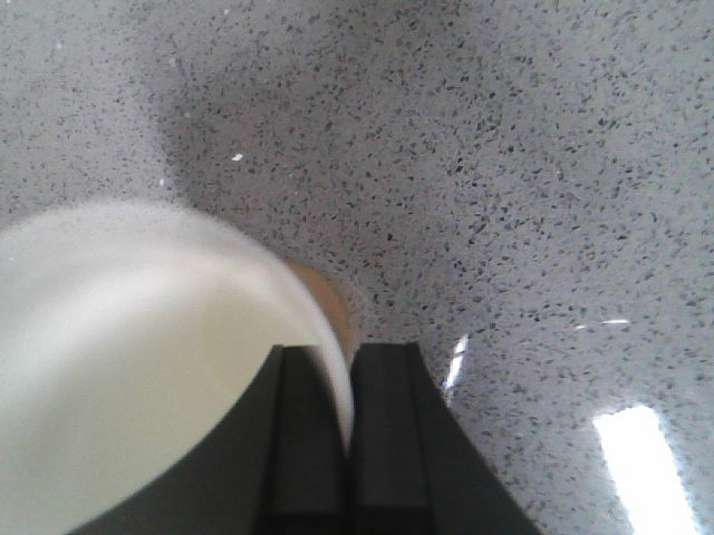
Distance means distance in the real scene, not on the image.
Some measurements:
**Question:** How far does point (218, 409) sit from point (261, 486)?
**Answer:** 4.0 inches.

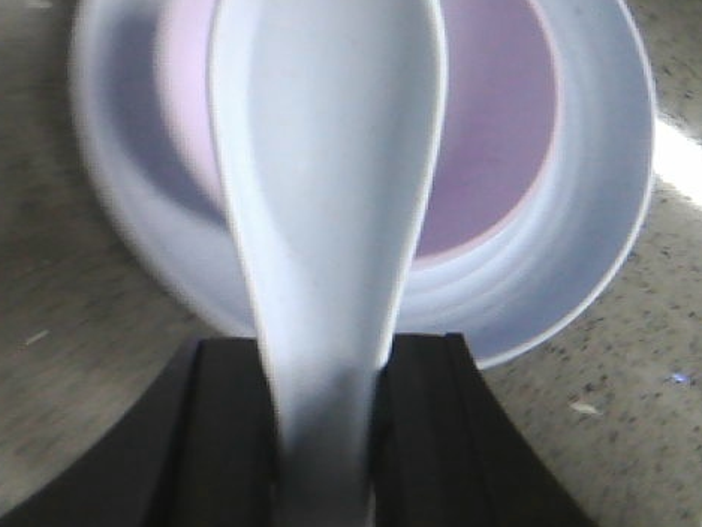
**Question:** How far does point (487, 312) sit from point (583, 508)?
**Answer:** 3.2 inches.

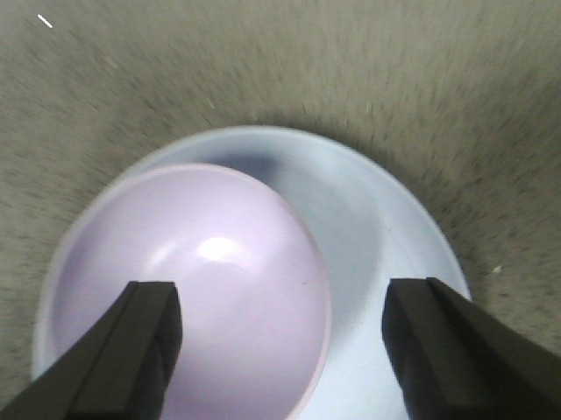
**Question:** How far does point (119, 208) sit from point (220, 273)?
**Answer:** 2.6 inches.

